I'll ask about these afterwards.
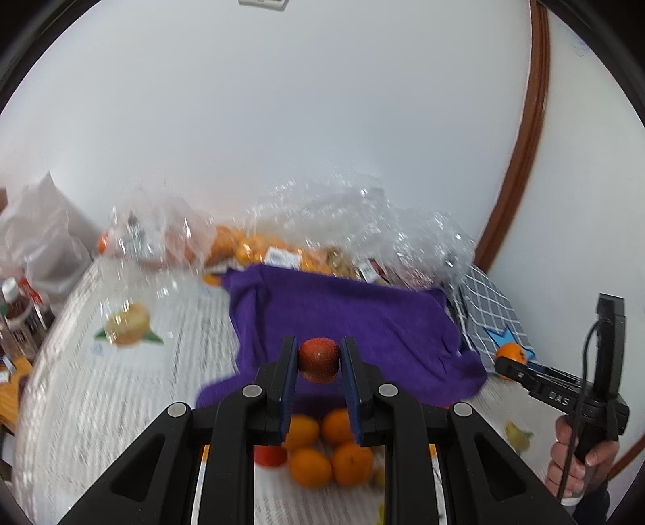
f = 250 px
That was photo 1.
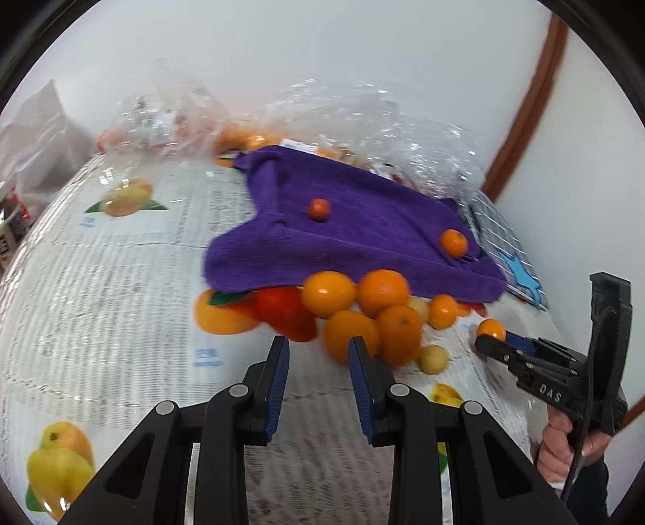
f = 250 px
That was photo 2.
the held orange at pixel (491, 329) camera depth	20 cm
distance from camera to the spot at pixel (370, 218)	31 cm
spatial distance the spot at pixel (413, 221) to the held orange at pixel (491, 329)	20 cm
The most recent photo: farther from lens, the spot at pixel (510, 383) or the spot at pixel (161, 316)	the spot at pixel (510, 383)
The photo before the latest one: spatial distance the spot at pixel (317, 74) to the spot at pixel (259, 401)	51 cm
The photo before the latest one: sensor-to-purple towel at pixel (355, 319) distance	37 cm
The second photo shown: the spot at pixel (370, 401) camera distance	7 cm
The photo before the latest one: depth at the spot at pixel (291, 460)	16 cm
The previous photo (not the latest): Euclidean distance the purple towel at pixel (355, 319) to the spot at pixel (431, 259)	22 cm
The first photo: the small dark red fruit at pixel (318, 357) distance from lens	11 cm
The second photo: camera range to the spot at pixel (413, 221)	35 cm
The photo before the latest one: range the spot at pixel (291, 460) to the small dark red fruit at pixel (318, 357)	12 cm
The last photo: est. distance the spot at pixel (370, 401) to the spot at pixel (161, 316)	13 cm
